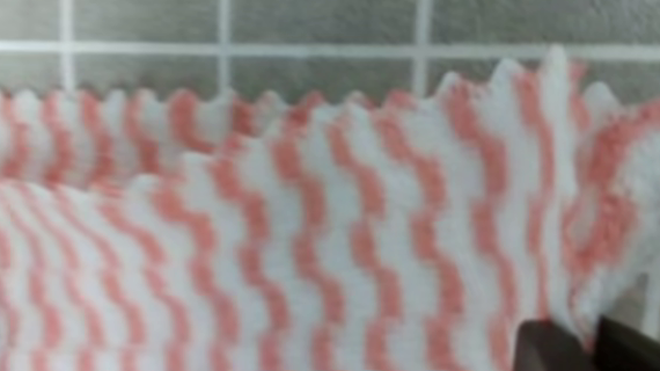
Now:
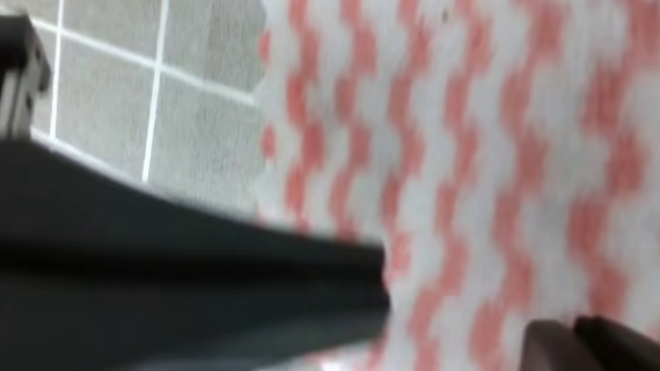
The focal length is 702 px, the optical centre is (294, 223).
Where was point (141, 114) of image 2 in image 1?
out of view
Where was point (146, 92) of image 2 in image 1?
out of view
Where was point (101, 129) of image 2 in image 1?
out of view
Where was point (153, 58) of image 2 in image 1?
out of view
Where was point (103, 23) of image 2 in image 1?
out of view
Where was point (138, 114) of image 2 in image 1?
out of view
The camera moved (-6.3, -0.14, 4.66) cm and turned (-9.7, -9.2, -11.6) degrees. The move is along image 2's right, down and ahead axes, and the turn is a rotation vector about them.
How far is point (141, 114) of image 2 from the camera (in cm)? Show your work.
In image 1: out of view, so can't triangulate
Depth ≈ 21.9 cm
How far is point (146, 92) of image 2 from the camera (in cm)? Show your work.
In image 1: out of view, so can't triangulate
Depth ≈ 21.6 cm
